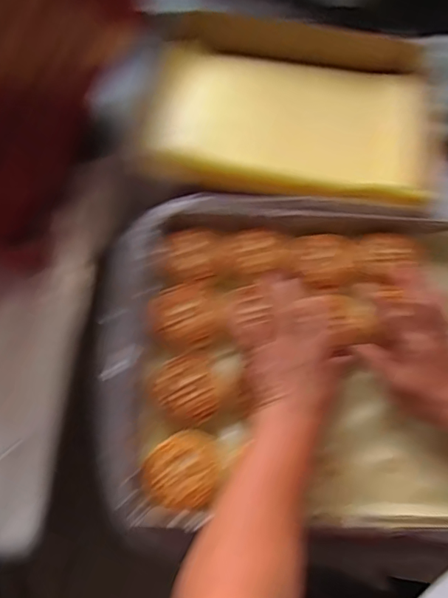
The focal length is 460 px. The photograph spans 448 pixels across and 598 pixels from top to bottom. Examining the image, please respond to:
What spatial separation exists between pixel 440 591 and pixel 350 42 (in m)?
0.856

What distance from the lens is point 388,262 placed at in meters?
0.578

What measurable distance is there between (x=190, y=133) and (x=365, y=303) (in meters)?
0.579

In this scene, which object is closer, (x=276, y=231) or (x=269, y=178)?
(x=276, y=231)

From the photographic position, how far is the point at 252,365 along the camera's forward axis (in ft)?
1.509

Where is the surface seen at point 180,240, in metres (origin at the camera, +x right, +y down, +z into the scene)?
(-0.055, -0.068, 0.575)

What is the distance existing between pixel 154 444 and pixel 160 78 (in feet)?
2.356

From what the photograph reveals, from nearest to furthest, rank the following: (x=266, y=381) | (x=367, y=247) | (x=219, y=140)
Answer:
1. (x=266, y=381)
2. (x=367, y=247)
3. (x=219, y=140)

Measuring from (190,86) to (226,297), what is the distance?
53.5cm

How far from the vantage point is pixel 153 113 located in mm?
952

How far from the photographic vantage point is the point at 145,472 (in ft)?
1.469

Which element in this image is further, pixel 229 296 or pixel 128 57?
pixel 128 57

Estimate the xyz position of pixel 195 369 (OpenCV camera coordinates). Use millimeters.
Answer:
(-33, 82, 506)

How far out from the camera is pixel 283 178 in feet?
2.208

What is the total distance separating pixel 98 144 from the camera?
0.783 m

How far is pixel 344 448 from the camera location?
504mm

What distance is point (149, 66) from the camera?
90.1 cm

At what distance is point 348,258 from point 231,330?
0.171 meters

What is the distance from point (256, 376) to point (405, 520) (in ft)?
0.684

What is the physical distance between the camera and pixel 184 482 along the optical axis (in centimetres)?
45.2

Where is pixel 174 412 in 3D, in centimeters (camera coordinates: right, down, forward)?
(-5.4, 12.4, 47.7)

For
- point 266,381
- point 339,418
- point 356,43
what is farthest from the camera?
point 356,43
